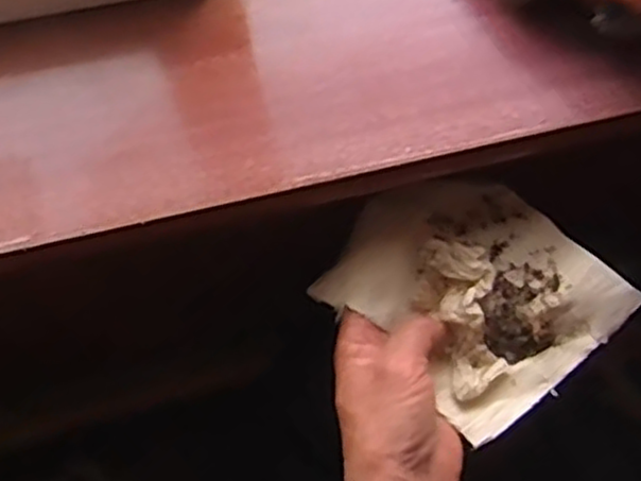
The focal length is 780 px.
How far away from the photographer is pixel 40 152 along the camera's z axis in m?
0.38

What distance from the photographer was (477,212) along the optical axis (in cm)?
41.7

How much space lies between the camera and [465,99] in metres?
0.38

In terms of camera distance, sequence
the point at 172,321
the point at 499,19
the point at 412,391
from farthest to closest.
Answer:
the point at 172,321 → the point at 499,19 → the point at 412,391

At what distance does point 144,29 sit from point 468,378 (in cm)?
23.7

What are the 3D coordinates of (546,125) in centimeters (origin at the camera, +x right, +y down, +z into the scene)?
(10.8, -5.5, 36.7)

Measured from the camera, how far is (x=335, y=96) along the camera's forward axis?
0.38m

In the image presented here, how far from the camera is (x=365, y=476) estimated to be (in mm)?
347

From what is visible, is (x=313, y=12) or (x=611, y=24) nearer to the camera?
(x=611, y=24)

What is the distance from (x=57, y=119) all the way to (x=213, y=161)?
7.7 cm

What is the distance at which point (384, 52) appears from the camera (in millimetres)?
391

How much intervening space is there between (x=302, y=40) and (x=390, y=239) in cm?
10.9

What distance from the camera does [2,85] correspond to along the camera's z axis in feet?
1.28

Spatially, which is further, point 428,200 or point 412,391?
point 428,200

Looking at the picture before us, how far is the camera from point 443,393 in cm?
38.7

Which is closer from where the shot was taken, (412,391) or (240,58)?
(412,391)

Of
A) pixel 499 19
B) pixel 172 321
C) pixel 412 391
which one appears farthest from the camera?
pixel 172 321

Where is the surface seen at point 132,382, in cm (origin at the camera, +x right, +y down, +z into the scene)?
(-14.9, 11.4, 64.0)

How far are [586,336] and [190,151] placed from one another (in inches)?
8.48

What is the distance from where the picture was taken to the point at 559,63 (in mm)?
382

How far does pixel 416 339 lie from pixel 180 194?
12.9cm

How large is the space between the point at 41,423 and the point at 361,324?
34.1 centimetres

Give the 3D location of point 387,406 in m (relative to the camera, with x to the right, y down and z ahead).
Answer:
(0.031, 0.075, 0.353)
